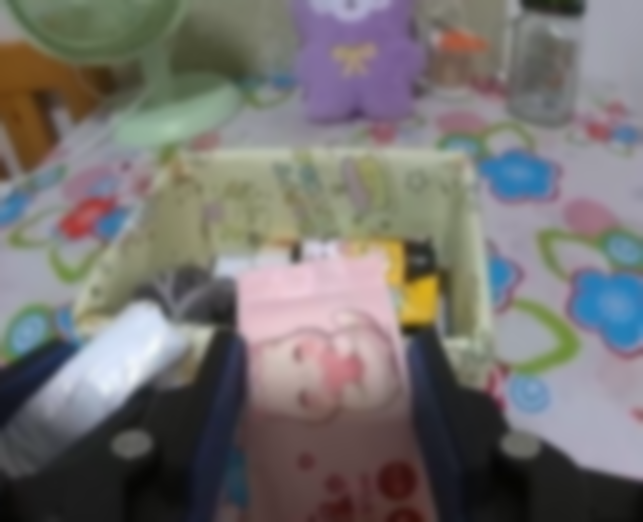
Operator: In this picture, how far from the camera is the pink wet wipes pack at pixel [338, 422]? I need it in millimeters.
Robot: 112 mm
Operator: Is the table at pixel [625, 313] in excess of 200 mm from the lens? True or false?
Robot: true
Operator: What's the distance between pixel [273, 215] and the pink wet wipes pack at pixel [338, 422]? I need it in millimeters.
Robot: 248 mm
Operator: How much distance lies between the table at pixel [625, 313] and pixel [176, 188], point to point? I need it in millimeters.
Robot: 319 mm
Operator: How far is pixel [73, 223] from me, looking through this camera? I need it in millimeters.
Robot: 457 mm
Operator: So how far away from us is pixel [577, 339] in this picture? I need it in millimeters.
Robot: 310 mm
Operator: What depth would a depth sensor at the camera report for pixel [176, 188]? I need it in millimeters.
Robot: 328 mm
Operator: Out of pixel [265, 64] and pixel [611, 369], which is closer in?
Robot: pixel [611, 369]
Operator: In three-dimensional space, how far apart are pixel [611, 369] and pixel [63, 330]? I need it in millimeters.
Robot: 379 mm
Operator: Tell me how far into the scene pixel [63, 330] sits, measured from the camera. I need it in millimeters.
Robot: 352 mm
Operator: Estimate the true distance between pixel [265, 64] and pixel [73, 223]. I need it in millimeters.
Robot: 346 mm
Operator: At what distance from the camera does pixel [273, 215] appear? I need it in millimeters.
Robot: 349 mm
